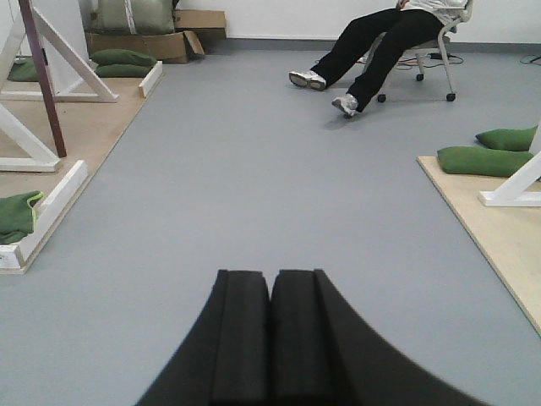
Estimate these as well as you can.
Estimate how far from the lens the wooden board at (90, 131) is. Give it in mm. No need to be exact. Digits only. 2315
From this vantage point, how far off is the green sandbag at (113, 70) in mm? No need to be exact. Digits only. 3127
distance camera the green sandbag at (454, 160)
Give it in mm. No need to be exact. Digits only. 1970
